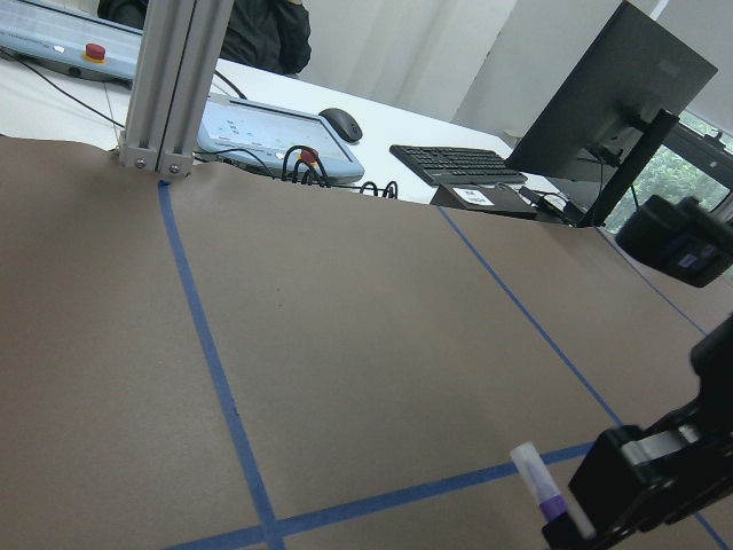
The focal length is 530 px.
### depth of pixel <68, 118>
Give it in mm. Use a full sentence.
From where the picture was taken, pixel <68, 118> is about 745 mm away.

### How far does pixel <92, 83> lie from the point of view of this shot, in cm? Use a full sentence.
The range from the camera to pixel <92, 83> is 85.4 cm.

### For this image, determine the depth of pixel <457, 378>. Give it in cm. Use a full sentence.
From the lens, pixel <457, 378> is about 49.0 cm away.

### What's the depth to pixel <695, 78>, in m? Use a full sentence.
The estimated depth of pixel <695, 78> from the camera is 1.115 m.

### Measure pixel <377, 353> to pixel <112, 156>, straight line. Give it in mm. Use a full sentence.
The distance from pixel <377, 353> to pixel <112, 156> is 322 mm.

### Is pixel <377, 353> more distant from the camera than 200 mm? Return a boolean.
true

